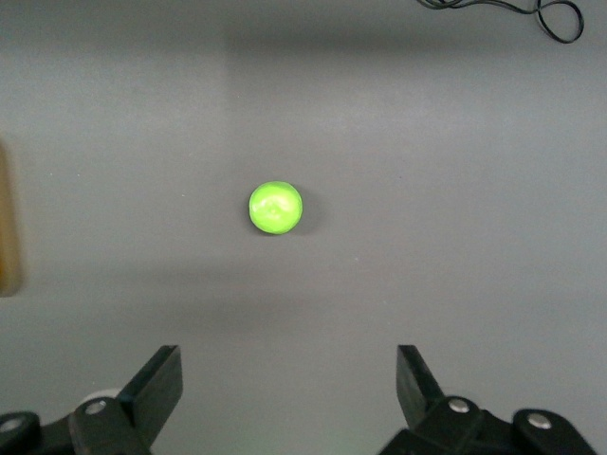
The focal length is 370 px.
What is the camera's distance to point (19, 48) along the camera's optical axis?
0.536 m

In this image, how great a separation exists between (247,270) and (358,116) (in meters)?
0.299

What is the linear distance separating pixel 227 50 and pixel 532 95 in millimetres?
459

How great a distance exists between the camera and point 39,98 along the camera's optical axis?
549mm

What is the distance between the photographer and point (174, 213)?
0.581 meters

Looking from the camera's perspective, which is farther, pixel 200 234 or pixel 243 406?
pixel 243 406

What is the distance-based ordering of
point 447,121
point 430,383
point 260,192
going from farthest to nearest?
point 447,121 > point 260,192 > point 430,383

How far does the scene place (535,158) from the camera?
562 millimetres

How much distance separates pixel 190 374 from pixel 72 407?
223mm

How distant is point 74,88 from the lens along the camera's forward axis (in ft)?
1.791

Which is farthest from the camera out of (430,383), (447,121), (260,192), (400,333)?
(400,333)

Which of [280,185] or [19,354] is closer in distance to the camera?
[280,185]

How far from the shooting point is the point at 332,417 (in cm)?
64.9

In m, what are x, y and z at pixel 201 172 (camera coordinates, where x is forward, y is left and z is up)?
(0.569, 0.162, 0.087)

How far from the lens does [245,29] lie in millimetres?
529

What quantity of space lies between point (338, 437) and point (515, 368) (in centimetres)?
33.4

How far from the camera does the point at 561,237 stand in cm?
58.5

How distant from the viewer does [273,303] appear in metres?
0.609

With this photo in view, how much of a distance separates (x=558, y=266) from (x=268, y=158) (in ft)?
1.640

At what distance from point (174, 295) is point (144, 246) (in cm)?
9.3

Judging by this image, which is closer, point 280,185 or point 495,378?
point 280,185

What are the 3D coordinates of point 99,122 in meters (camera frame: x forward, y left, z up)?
(0.555, 0.316, 0.162)

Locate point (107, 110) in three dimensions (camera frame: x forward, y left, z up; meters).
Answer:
(0.552, 0.301, 0.180)
